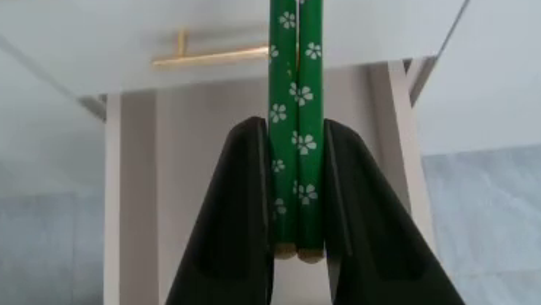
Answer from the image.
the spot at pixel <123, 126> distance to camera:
573 mm
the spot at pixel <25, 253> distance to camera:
1058 mm
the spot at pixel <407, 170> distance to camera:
534 mm
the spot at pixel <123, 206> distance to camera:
566 mm
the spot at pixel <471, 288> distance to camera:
962 mm
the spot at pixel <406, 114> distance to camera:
554 mm
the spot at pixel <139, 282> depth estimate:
588 mm
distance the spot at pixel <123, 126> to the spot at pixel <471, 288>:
754 mm
